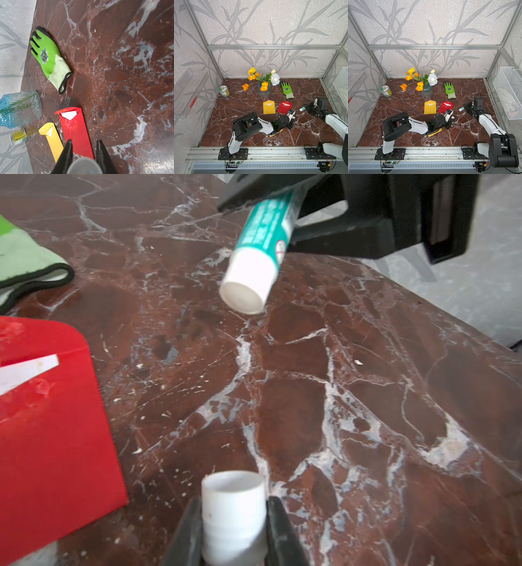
Which is the closer of the two, the small white cap at pixel x=233, y=512 or the glue stick at pixel x=260, y=232? Answer in a sentence. The nearer to the camera, of the small white cap at pixel x=233, y=512 and the glue stick at pixel x=260, y=232, is the small white cap.
Which is the closer of the two, the surface at x=233, y=352 or the red envelope at pixel x=0, y=428? Answer in a sentence. The nearer to the camera, of the surface at x=233, y=352 and the red envelope at pixel x=0, y=428, is the red envelope at pixel x=0, y=428.
Which is the closer of the two, the surface at x=462, y=414 or the surface at x=16, y=251? Answer in a sentence. The nearer to the camera, of the surface at x=462, y=414 and the surface at x=16, y=251, is the surface at x=16, y=251.
Which is the closer of the two, the surface at x=217, y=409 or the surface at x=405, y=314? Answer in a sentence. The nearer to the camera, of the surface at x=217, y=409 and the surface at x=405, y=314, is the surface at x=217, y=409.
Which is the closer of the two, the surface at x=361, y=274 or the surface at x=138, y=438? Answer in a sentence. The nearer to the camera, of the surface at x=361, y=274 and the surface at x=138, y=438, is the surface at x=138, y=438.
Estimate the true distance between the red envelope at pixel x=0, y=428 and the glue stick at pixel x=260, y=232. Answer in a sentence. The distance of the red envelope at pixel x=0, y=428 from the glue stick at pixel x=260, y=232 is about 17.0cm.
